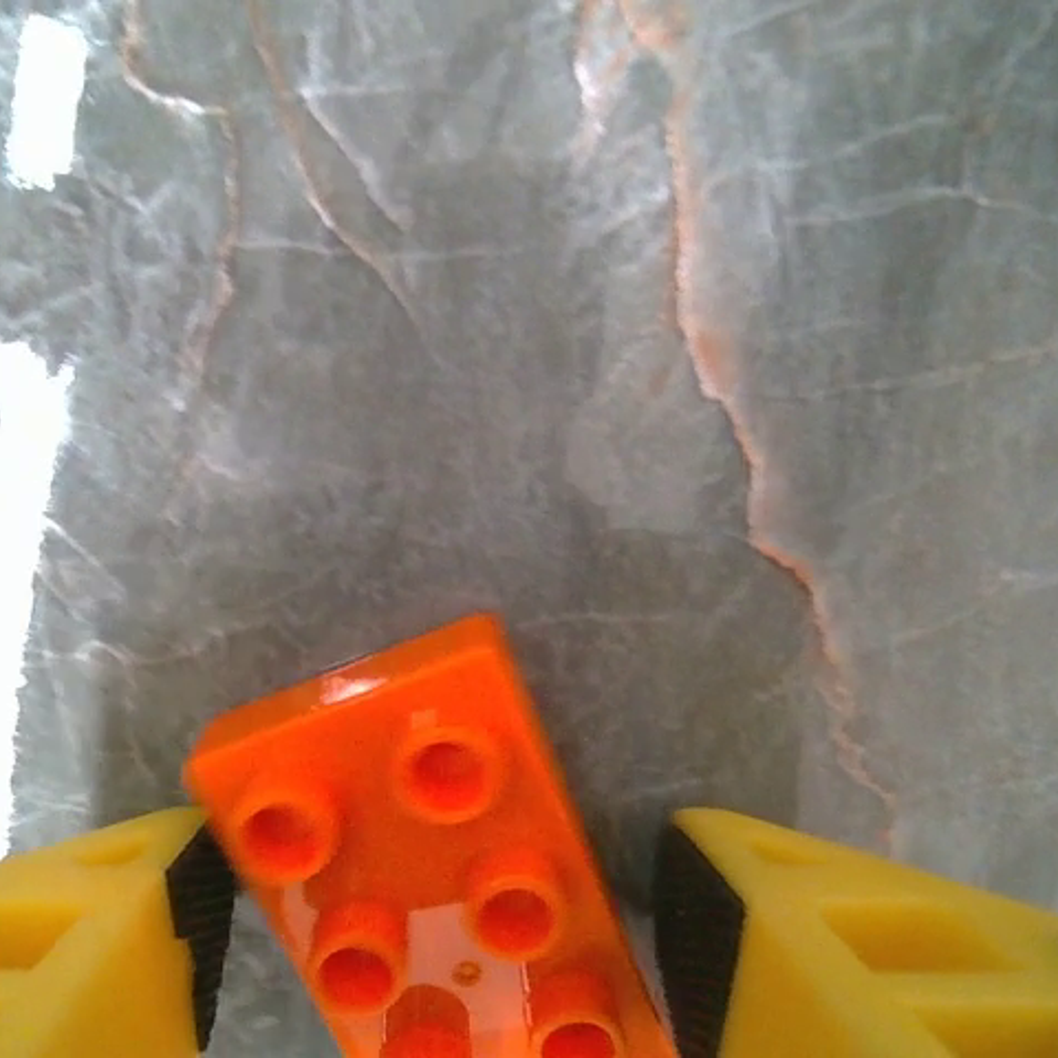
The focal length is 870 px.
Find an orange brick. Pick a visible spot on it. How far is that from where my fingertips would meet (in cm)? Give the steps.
Where the fingertips would meet: pixel (443, 851), depth: about 9.4 cm
Orange brick: pixel (386, 803), depth: about 8.1 cm
Ahead = object depth - fingertip depth = 8.1 - 9.4 = -1.3 cm
Right of the fingertips: about -0.5 cm
Down from the fingertips: about -0.9 cm
Total distance = sqrt(ahead^2 + right^2 + down^2) = sqrt((-1.3)^2 + (-0.5)^2 + (-0.9)^2) = 1.7 cm
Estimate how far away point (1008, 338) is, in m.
0.08
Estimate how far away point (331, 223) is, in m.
0.08
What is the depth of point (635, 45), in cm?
7.3
